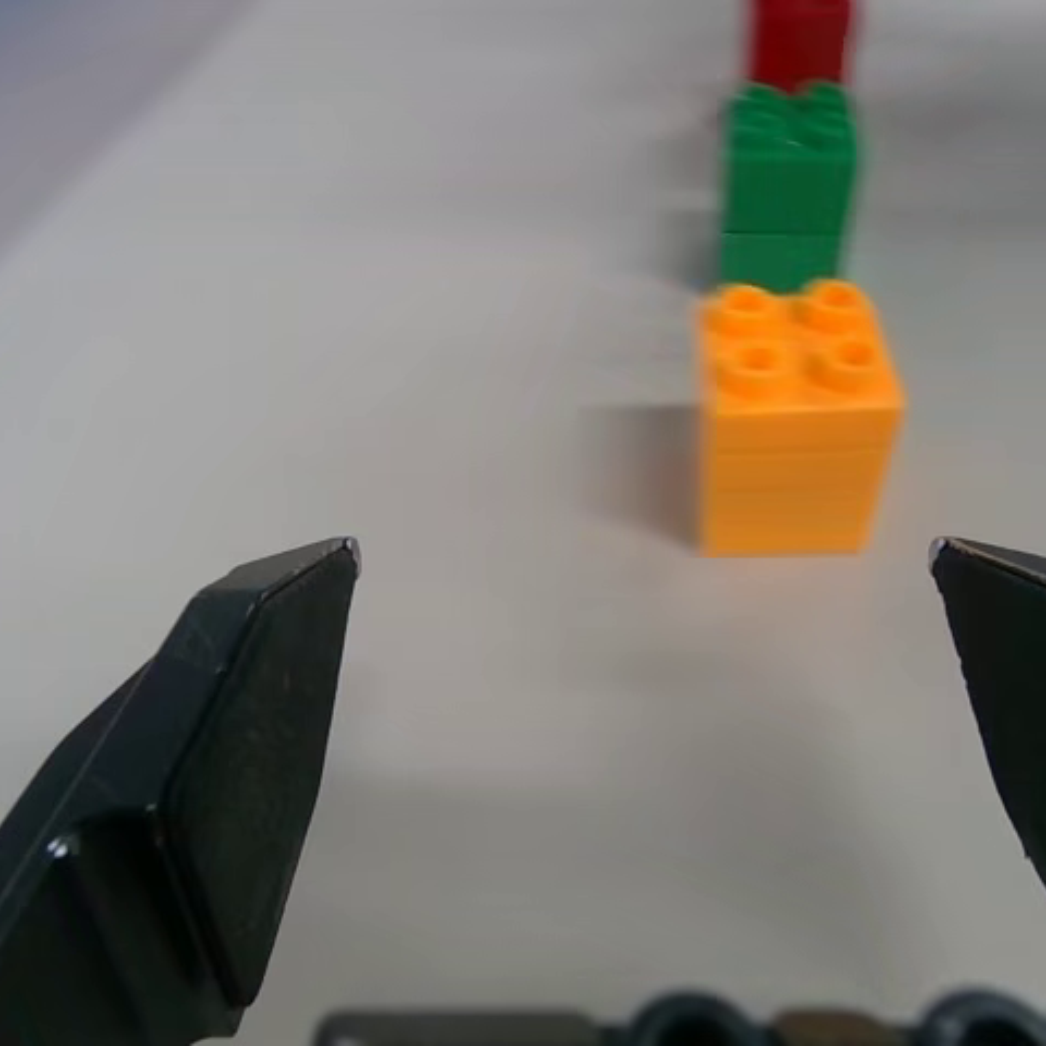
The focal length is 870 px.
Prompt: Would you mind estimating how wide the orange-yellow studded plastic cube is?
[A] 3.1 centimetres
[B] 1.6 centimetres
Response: A

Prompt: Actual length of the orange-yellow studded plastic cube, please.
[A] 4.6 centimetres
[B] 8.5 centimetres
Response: A

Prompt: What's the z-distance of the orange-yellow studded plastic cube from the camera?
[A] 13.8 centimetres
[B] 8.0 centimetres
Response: A

